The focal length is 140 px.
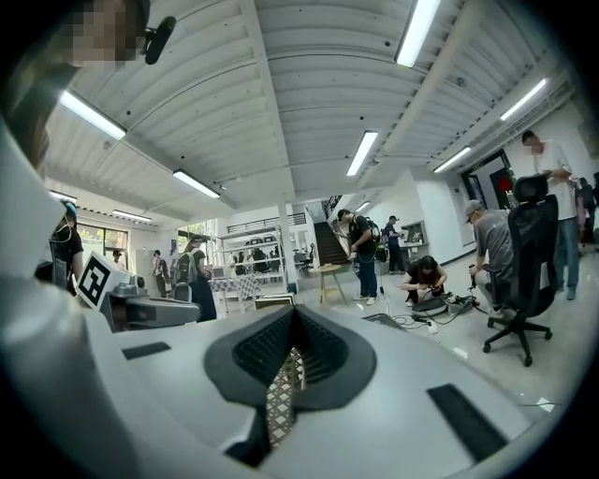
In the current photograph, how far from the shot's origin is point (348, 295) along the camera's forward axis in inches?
106.18

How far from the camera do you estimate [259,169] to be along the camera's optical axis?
8.861ft

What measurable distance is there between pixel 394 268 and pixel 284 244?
3.142 meters

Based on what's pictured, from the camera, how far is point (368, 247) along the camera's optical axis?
2.097 meters

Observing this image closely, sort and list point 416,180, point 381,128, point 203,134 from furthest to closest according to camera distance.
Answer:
point 416,180 → point 381,128 → point 203,134

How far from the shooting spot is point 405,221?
3527mm

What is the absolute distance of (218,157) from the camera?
6.818 ft

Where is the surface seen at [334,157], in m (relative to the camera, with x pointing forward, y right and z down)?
(2.679, 0.764, -1.629)

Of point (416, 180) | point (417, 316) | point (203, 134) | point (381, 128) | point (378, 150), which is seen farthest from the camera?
point (416, 180)

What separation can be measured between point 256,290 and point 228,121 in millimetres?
2927

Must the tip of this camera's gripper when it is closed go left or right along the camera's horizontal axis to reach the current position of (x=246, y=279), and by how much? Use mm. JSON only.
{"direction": "left", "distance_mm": 935}

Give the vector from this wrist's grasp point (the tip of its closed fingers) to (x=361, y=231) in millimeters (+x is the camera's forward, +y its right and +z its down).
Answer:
(1985, 1003, -114)

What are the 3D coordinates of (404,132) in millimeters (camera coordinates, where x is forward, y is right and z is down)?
(1711, 1797, -1738)

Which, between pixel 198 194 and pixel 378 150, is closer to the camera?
pixel 378 150

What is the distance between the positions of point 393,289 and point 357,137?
2928mm

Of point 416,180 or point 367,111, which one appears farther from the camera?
point 416,180

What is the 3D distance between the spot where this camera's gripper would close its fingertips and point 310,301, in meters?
2.976

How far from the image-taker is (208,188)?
2343 millimetres

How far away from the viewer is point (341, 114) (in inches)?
64.33

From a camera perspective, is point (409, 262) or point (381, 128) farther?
point (409, 262)

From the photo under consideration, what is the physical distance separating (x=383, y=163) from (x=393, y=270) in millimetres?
2823

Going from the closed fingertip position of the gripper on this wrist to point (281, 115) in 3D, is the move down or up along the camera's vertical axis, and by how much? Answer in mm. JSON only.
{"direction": "up", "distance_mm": 1692}

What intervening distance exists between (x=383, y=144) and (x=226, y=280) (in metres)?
3.887

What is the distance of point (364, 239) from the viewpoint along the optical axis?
2028mm

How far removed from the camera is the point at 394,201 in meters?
3.853

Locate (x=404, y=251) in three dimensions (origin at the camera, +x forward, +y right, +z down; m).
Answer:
(3.502, 3.092, 0.457)

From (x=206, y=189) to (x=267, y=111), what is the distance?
5.719 feet
